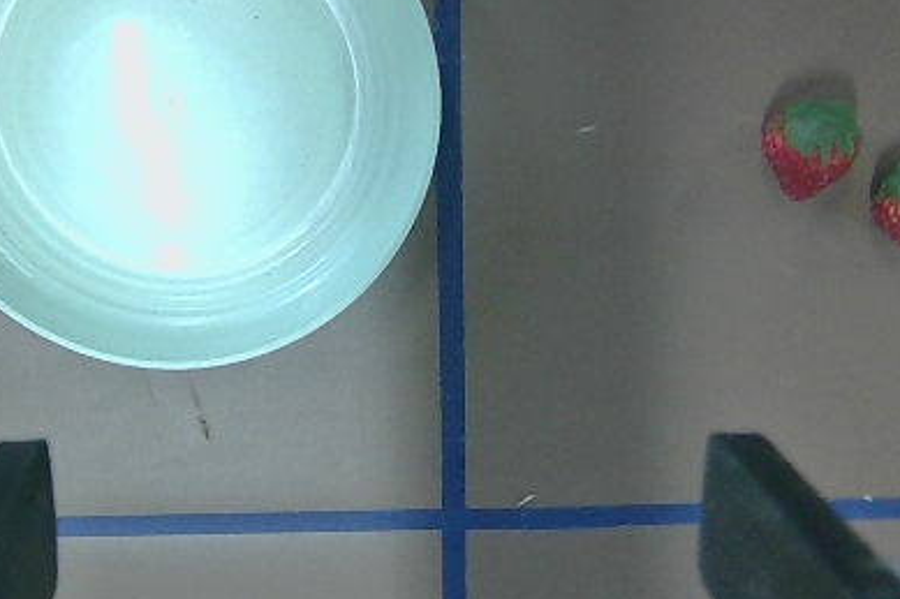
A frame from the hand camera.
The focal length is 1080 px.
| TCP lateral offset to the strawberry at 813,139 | Right by 16.1 cm |
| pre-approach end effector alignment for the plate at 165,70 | Left by 6.6 cm and up by 3.6 cm |
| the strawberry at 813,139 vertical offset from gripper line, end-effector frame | Up by 1.4 cm |
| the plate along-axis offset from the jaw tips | 24.7 cm |
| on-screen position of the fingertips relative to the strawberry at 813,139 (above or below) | Below |
